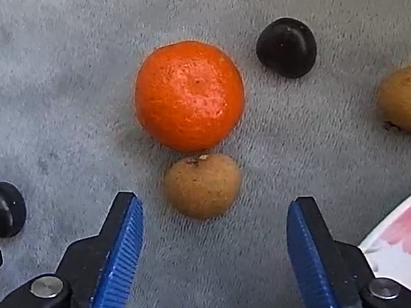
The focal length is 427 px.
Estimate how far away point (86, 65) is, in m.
0.188
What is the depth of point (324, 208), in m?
0.154
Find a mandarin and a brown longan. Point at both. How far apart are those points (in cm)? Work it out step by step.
Mandarin: pixel (189, 94), depth ≈ 14.5 cm
Brown longan: pixel (201, 185), depth ≈ 14.5 cm
Offset across the image ≈ 3.2 cm
Depth offset = 14.5 − 14.5 = 0.0 cm
Total distance = √(offset across the image² + depth offset²) = √(3.2² + 0.0²) = 3.2 cm
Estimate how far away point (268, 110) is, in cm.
16.8
